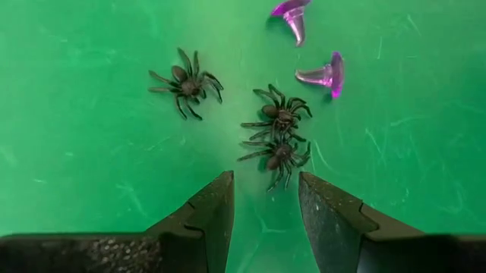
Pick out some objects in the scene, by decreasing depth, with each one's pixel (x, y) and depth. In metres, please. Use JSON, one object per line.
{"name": "purple plastic peg", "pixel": [331, 75], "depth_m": 0.129}
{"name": "black toy spider", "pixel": [283, 116], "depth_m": 0.122}
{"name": "black toy spider", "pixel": [282, 155], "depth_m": 0.119}
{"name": "black toy spider", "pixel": [187, 85], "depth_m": 0.115}

